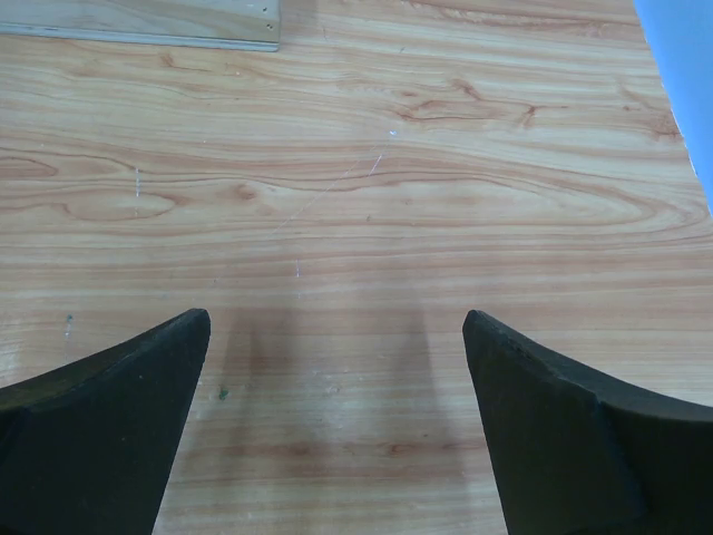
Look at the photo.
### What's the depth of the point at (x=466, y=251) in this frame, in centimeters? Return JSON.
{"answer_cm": 21.1}

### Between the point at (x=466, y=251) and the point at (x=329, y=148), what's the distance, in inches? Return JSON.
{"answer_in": 3.3}

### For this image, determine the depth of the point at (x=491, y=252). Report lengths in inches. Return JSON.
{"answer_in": 8.4}

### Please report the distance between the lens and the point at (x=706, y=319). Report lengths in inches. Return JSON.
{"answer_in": 8.8}

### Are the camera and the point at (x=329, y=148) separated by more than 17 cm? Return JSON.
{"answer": true}

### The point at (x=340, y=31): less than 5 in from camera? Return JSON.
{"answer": false}

